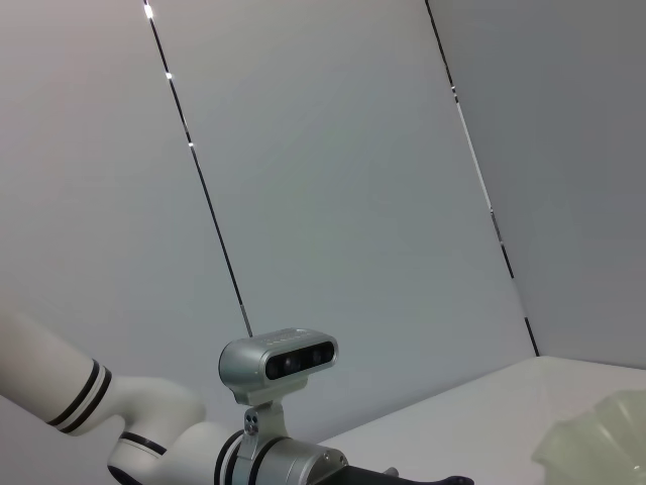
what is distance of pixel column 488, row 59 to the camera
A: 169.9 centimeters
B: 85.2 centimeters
B

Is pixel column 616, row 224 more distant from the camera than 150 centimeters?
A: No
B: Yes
A

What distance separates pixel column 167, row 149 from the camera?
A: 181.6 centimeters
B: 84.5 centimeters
B

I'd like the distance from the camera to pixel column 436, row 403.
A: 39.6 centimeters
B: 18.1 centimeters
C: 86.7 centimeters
C

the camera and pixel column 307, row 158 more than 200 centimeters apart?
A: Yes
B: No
B

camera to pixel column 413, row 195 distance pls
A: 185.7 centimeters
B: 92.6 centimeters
B

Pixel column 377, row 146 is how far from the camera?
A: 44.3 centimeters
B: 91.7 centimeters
B

